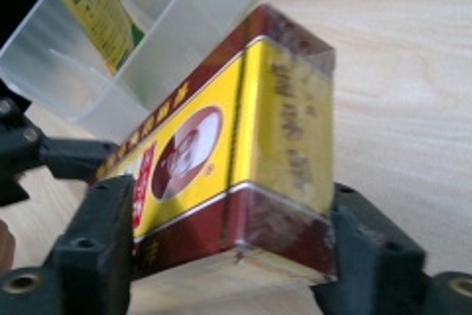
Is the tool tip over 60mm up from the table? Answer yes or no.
yes
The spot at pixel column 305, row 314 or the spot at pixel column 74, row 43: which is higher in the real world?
the spot at pixel column 74, row 43
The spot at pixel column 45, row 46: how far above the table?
70mm
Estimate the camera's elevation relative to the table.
149mm
